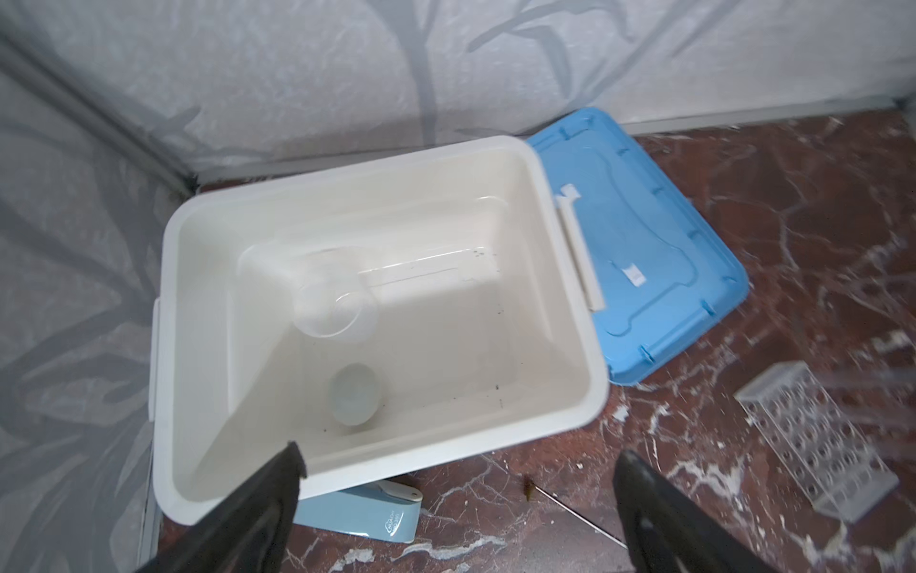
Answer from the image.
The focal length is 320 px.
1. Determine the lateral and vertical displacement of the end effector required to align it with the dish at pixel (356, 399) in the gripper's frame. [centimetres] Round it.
Left 11 centimetres, down 19 centimetres
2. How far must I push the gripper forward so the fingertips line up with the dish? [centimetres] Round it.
21 centimetres
